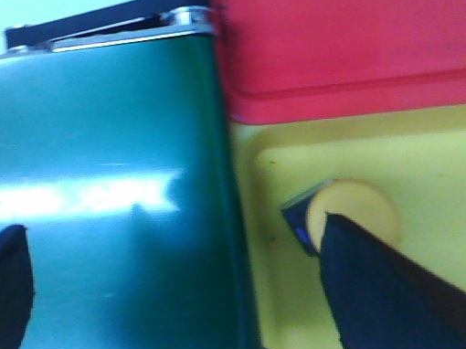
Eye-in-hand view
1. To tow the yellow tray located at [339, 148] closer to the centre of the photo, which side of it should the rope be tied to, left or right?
Left.
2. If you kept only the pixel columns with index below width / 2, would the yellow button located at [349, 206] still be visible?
No.
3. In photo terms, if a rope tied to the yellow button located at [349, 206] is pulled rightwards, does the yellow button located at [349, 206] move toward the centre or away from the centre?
Away from the centre.
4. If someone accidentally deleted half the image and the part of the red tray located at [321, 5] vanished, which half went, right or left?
Right.
